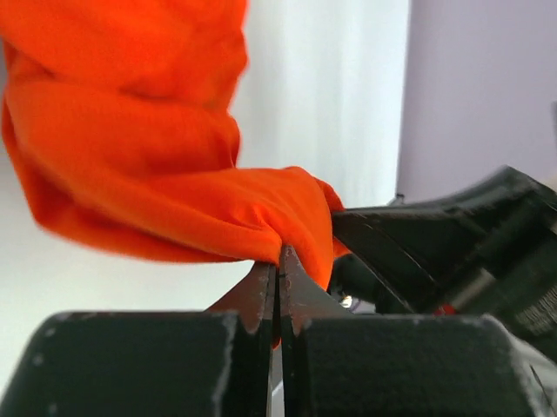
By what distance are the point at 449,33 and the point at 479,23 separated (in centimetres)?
4.6

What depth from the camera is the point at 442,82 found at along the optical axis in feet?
2.104

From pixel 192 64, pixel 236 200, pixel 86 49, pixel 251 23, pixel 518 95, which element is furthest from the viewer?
pixel 518 95

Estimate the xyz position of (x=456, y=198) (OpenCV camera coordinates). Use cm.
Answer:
(11.3, -0.5, 21.4)

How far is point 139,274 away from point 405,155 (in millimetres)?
628

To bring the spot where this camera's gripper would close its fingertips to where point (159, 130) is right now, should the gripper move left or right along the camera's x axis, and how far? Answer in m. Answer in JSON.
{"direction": "left", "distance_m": 0.061}

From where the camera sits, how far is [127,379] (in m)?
0.031

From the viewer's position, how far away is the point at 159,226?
138 mm

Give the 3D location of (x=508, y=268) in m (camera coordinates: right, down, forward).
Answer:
(0.125, 0.034, 0.182)

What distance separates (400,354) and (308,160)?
1.285ft

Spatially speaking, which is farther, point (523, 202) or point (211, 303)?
point (211, 303)

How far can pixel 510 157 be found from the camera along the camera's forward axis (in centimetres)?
62.0

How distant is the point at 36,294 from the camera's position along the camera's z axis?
0.193 m

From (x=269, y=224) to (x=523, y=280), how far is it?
14.4 centimetres

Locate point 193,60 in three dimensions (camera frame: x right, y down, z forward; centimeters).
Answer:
(-5.4, -9.4, 22.0)

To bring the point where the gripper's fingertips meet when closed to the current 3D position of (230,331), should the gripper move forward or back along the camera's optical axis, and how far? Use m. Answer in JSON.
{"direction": "back", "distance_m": 0.113}

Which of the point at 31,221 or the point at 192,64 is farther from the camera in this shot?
the point at 192,64

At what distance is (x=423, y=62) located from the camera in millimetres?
649

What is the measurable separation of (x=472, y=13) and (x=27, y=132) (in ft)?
2.263

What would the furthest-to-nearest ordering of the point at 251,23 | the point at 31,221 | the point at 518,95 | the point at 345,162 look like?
the point at 518,95 > the point at 345,162 > the point at 251,23 > the point at 31,221

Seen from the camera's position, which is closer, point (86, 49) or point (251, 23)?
point (86, 49)

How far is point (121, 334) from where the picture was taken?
3.4 centimetres

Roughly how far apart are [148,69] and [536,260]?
23.3 cm

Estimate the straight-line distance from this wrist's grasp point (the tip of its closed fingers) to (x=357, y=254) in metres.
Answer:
0.098

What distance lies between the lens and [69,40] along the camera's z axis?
0.521ft

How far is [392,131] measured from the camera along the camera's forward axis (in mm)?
648

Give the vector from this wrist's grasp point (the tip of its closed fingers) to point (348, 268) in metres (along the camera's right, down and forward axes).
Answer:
(0.111, 0.079, 0.379)
